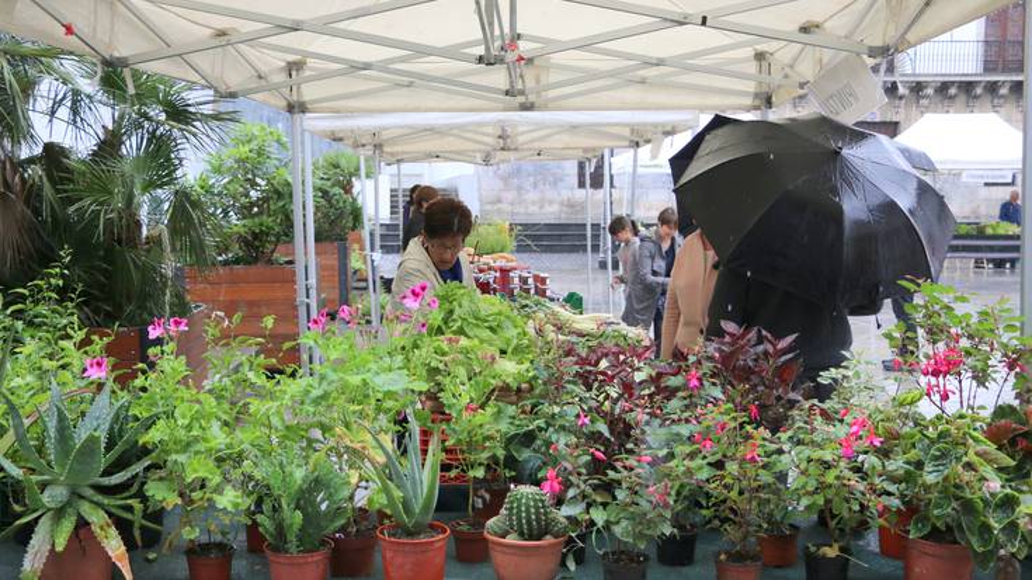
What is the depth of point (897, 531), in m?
2.576
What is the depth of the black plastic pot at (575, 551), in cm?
256.4
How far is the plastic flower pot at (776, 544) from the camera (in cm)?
254.9
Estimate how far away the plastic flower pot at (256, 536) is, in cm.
264.8
